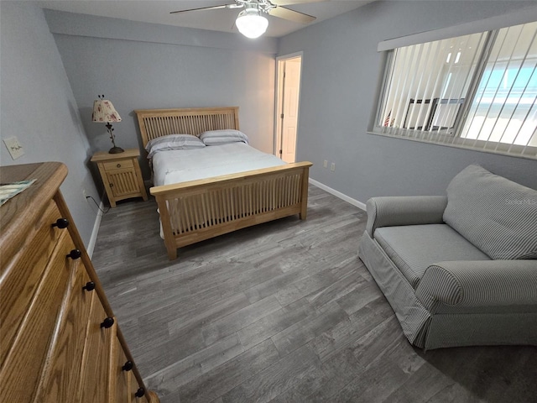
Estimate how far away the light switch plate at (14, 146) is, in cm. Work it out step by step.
Endpoints: (7, 137), (18, 158)
Physical size ≈ 14.6 cm
Apparent size = √((18 - 7)² + (158 - 137)²) = 24 px
Focal length ≈ 220 px
Depth = focal length · physical size / apparent size = 220 · 14.6 / 24 = 133.8 cm
